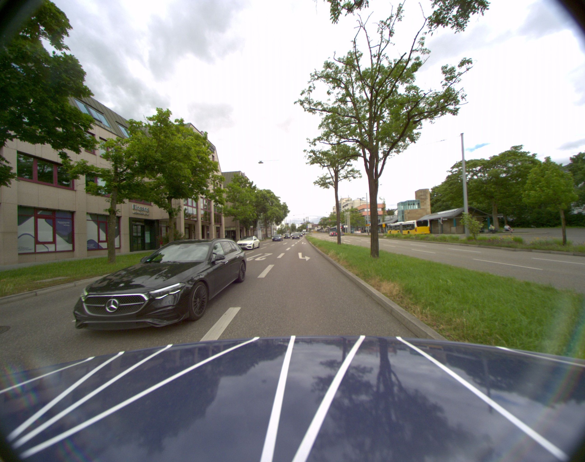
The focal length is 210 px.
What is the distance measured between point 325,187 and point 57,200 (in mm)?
20829

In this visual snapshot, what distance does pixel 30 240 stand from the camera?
13.0 metres

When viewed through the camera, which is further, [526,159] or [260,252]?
[526,159]

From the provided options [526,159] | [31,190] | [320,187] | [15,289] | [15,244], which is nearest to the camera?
[15,289]

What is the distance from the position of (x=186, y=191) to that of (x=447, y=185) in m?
40.3

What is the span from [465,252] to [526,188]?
5.64m

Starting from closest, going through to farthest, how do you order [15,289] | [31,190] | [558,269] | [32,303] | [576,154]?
[32,303], [15,289], [558,269], [31,190], [576,154]

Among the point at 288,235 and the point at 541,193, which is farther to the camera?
the point at 288,235

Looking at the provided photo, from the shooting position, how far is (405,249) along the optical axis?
1747 cm

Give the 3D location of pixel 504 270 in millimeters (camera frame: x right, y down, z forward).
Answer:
(8402, 1474, 8172)

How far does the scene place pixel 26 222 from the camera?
12.8 meters

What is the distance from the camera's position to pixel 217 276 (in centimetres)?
489

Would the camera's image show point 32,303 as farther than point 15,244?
No

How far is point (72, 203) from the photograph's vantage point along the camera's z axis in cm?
1515

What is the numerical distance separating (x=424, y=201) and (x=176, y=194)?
192 feet

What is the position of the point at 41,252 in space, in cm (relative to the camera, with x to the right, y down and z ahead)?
(-1657, 126, 1348)

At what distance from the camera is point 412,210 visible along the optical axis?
5492 cm

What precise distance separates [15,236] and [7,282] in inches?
322

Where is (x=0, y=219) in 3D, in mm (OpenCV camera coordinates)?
(-16660, -774, 11655)

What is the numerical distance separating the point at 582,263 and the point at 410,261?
7.86 metres

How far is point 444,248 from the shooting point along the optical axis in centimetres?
1723

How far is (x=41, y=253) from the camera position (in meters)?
13.5

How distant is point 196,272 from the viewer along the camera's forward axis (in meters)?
4.24
